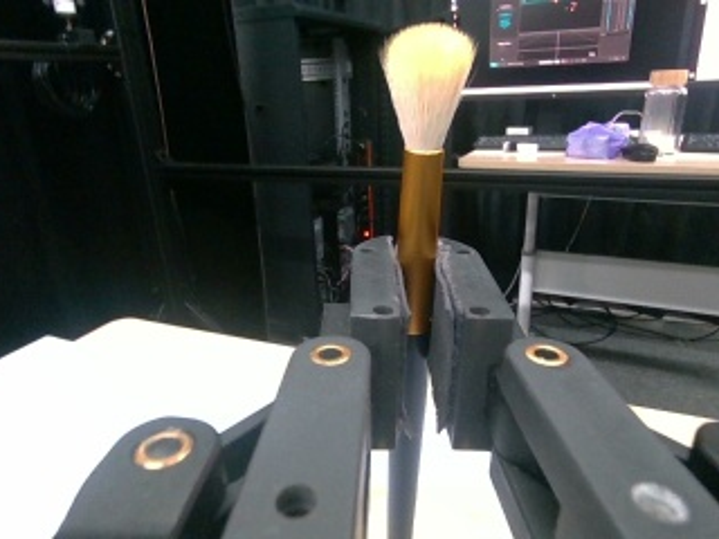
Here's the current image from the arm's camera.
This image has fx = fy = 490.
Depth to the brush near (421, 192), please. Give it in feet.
~0.3ft
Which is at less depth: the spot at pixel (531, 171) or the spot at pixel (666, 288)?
the spot at pixel (531, 171)
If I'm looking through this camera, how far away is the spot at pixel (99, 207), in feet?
~4.4ft
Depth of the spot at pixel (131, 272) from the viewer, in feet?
~4.7ft
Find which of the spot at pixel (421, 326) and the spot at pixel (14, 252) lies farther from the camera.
the spot at pixel (14, 252)
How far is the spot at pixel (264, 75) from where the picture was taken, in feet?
~5.1ft
